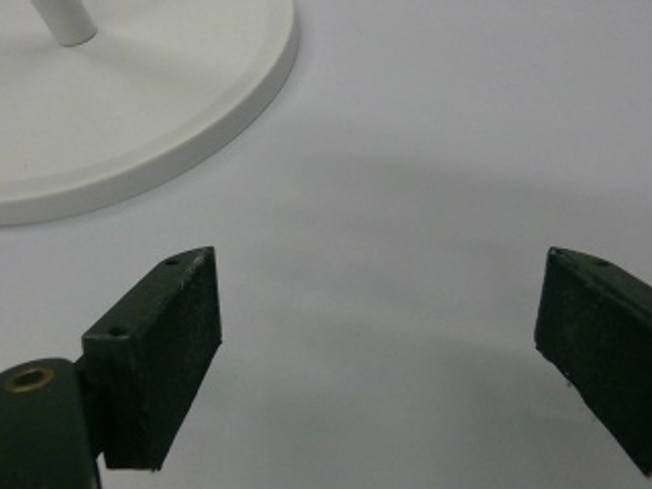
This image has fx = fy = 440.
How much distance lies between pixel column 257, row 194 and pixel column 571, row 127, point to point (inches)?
4.7 in.
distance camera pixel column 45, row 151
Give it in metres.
0.167 m.
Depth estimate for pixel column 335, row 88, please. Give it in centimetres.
18.6 cm.
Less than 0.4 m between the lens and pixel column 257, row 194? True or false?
True.
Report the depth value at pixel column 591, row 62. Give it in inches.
7.2 in.
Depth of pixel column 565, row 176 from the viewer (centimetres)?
14.9 cm.
